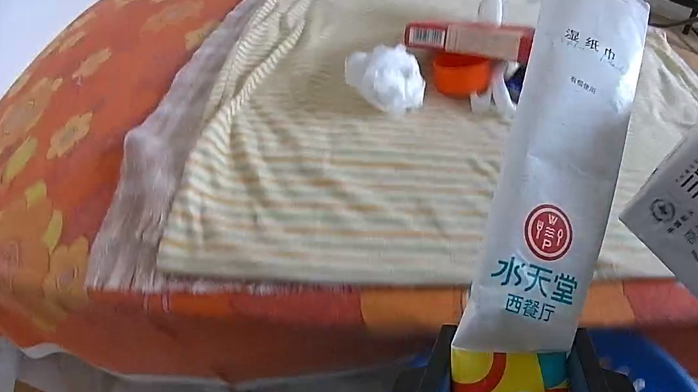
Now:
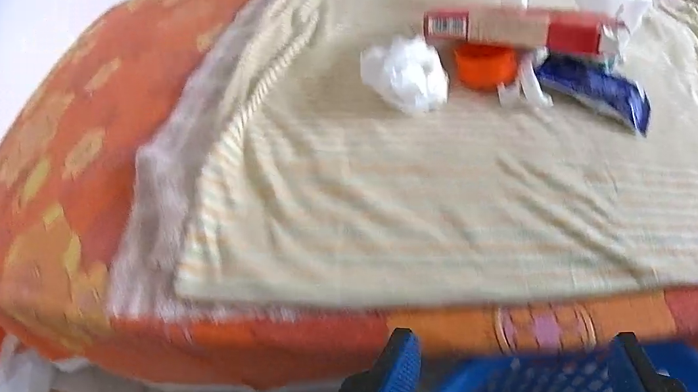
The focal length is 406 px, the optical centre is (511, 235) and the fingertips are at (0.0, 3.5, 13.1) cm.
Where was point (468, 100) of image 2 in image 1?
[443, 105]
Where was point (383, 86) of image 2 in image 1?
[365, 87]
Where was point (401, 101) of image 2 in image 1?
[381, 103]
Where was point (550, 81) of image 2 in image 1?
[519, 92]
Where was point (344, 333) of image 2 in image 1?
[320, 308]
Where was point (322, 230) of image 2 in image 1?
[302, 214]
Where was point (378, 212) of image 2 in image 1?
[356, 200]
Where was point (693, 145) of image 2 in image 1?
[652, 156]
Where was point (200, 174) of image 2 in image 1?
[188, 158]
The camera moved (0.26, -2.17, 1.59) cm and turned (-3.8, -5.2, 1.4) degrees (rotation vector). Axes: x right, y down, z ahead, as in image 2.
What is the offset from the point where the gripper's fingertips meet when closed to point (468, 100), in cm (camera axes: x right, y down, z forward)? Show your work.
In image 1: (443, 105)
Lens distortion: small
Without the rotation = (443, 105) rotated by (3.8, 5.2, -1.4) degrees = (476, 78)
Shift in y = 78 - 100 = -22 px
Pixels from centre = 78 - 235 = -157 px
Depth = (focal length * move down - pixels from centre * move ahead) / shift = (406 * (-2.17) - (-157) * 1.59) / (-22) = (-881.02 - (-249.63)) / (-22) = -631.39 / (-22) = 28.7 cm
Right of the camera: about -3.1 cm
Down from the camera: about -10.0 cm
From the fingertips = (right, down, depth) - fingertips = (-3.1, -10.0, 28.7) - (0.0, 3.5, 13.1) = (-3.1, -13.5, 15.6) cm
Is that point where the fingertips would close? no
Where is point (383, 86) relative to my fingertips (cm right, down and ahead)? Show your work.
In image 1: (365, 87)
Lens distortion: too large to triangulate
Depth: about 24.5 cm
Right of the camera: about -8.4 cm
Down from the camera: about -9.8 cm
From the fingertips = (right, down, depth) - fingertips = (-8.4, -9.8, 24.5) - (0.0, 3.5, 13.1) = (-8.4, -13.3, 11.4) cm
Is that point where the fingertips would close? no
